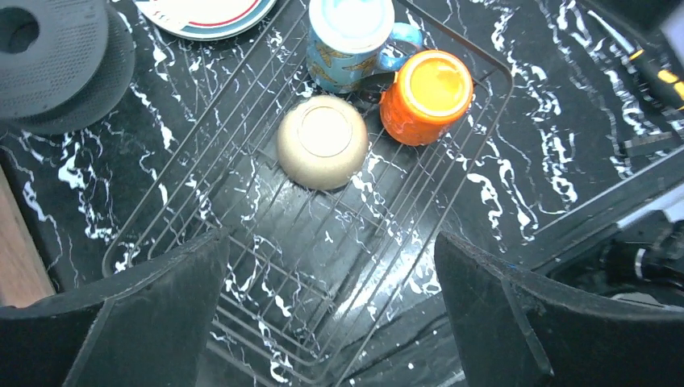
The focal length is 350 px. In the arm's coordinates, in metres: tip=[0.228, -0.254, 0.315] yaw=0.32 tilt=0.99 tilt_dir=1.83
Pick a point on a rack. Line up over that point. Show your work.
Rack: at (328, 250)
Going straight down, the gripper lands at: (312, 237)
Gap right in the picture ≈ 0.022 m
Gap up in the picture ≈ -0.017 m
Picture right, in the arm's axes = (cos(yaw), sin(yaw)) = (cos(0.32), sin(0.32)) = (0.949, 0.315)
Picture up, in the arm's axes = (-sin(yaw), cos(yaw)) = (-0.315, 0.949)
Move = gap right × picture right + gap up × picture up = 0.022 × (0.949, 0.315) + (-0.017) × (-0.315, 0.949) = (0.026, -0.009) m
New position = tip + move = (0.228, -0.254) + (0.026, -0.009) = (0.254, -0.263) m
Distance to move = √(0.026² + (-0.009)²) = 0.028 m
Lined up to begin with (within 0.02 m)? 0.028 ≥ 0.02, so no
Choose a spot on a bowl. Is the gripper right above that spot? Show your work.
Bowl: at (321, 131)
Going straight down, the gripper lands at: (312, 237)
Gap right in the picture ≈ 0.007 m
Gap up in the picture ≈ 0.113 m
Picture right, in the arm's axes = (cos(yaw), sin(yaw)) = (cos(0.32), sin(0.32)) = (0.949, 0.315)
Picture up, in the arm's axes = (-sin(yaw), cos(yaw)) = (-0.315, 0.949)
Move = gap right × picture right + gap up × picture up = 0.007 × (0.949, 0.315) + 0.113 × (-0.315, 0.949) = (-0.029, 0.109) m
New position = tip + move = (0.228, -0.254) + (-0.029, 0.109) = (0.199, -0.145) m
Distance to move = √((-0.029)² + 0.109²) = 0.113 m
Lined up (within 0.02 m)? 0.113 ≥ 0.02, so no
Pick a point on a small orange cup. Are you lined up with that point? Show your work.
Small orange cup: at (426, 100)
Going straight down, the gripper lands at: (312, 237)
Gap right in the picture ≈ 0.114 m
Gap up in the picture ≈ 0.141 m
Picture right, in the arm's axes = (cos(yaw), sin(yaw)) = (cos(0.32), sin(0.32)) = (0.949, 0.315)
Picture up, in the arm's axes = (-sin(yaw), cos(yaw)) = (-0.315, 0.949)
Move = gap right × picture right + gap up × picture up = 0.114 × (0.949, 0.315) + 0.141 × (-0.315, 0.949) = (0.064, 0.170) m
New position = tip + move = (0.228, -0.254) + (0.064, 0.170) = (0.292, -0.084) m
Distance to move = √(0.064² + 0.170²) = 0.182 m
Lined up (within 0.02 m)? 0.182 ≥ 0.02, so no
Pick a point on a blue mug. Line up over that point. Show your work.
Blue mug: at (357, 38)
Going straight down, the gripper lands at: (312, 237)
Gap right in the picture ≈ 0.038 m
Gap up in the picture ≈ 0.189 m
Picture right, in the arm's axes = (cos(yaw), sin(yaw)) = (cos(0.32), sin(0.32)) = (0.949, 0.315)
Picture up, in the arm's axes = (-sin(yaw), cos(yaw)) = (-0.315, 0.949)
Move = gap right × picture right + gap up × picture up = 0.038 × (0.949, 0.315) + 0.189 × (-0.315, 0.949) = (-0.023, 0.191) m
New position = tip + move = (0.228, -0.254) + (-0.023, 0.191) = (0.205, -0.063) m
Distance to move = √((-0.023)² + 0.191²) = 0.192 m
Lined up to begin with (within 0.02 m)? 0.192 ≥ 0.02, so no
